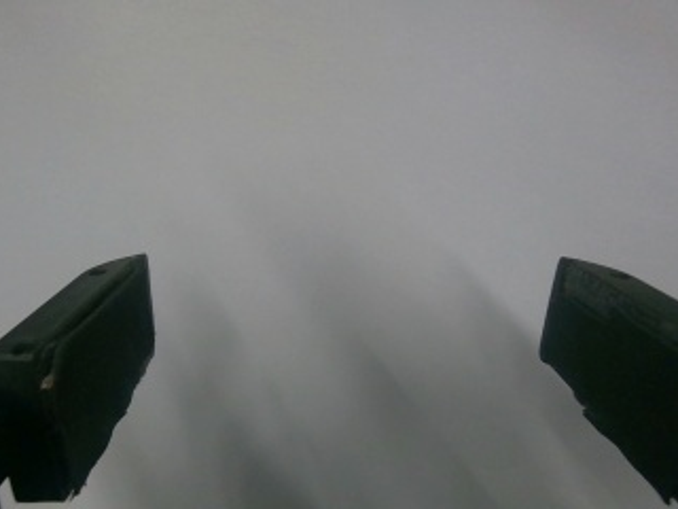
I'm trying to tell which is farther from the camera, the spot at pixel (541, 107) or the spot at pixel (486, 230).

the spot at pixel (541, 107)

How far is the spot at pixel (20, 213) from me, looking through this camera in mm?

about 152 mm

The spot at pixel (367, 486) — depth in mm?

about 121 mm

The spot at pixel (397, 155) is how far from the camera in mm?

about 183 mm

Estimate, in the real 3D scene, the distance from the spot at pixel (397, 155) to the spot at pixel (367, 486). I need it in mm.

about 118 mm

